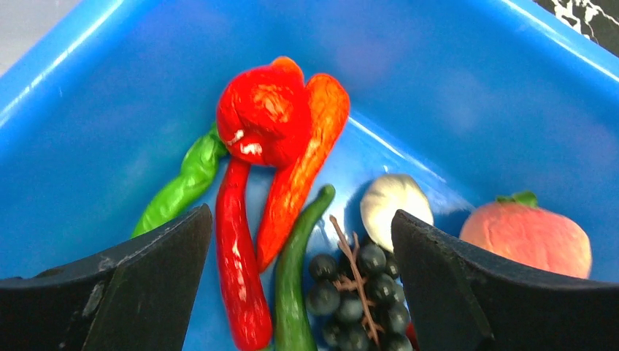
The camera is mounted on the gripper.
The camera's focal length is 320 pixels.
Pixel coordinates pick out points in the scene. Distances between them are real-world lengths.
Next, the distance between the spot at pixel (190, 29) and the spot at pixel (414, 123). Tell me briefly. Looks like 15.6 cm.
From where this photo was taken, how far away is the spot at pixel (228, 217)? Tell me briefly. Estimated at 19.7 cm.
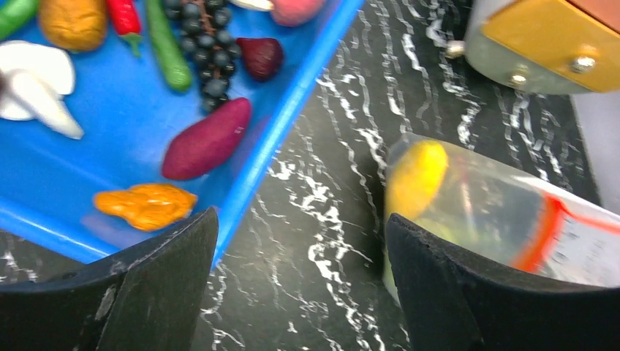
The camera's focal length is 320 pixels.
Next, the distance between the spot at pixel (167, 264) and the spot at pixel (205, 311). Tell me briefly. Looks like 31.2 cm.
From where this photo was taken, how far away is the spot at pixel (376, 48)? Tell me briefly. Estimated at 42.9 cm.
